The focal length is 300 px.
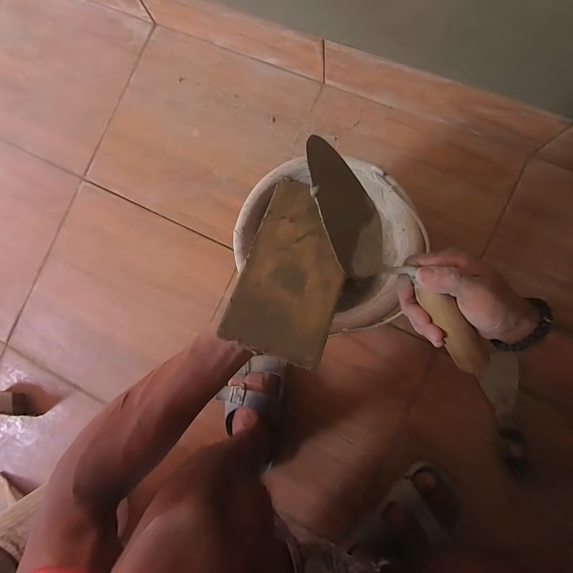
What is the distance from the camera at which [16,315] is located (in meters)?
0.638

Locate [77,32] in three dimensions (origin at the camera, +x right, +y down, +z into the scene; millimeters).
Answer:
(-449, -546, 629)

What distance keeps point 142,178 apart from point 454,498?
2.658ft

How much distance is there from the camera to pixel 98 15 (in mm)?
626

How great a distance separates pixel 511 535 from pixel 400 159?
630 millimetres

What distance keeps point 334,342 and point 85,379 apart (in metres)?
0.508

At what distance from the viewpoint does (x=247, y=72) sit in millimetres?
588

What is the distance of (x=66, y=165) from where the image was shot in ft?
2.085

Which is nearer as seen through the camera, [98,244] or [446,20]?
[446,20]

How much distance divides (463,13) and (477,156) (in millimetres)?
222

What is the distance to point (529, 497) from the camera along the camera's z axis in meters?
0.460

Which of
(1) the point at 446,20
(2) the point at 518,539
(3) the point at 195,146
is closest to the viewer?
(1) the point at 446,20

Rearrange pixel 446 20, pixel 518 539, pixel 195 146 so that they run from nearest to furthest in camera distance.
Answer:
pixel 446 20, pixel 518 539, pixel 195 146

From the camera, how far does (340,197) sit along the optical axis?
0.262 metres

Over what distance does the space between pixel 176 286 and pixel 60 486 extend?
1.248 ft

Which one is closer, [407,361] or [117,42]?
[407,361]

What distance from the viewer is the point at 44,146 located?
0.641 m

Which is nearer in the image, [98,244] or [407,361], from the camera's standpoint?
[407,361]

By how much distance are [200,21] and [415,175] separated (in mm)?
501

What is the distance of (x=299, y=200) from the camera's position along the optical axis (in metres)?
0.287

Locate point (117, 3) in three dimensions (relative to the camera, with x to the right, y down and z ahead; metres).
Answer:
(-0.347, -0.581, 0.598)

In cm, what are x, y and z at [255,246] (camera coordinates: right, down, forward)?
(-2.7, -3.5, 25.8)

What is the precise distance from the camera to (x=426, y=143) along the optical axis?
540mm
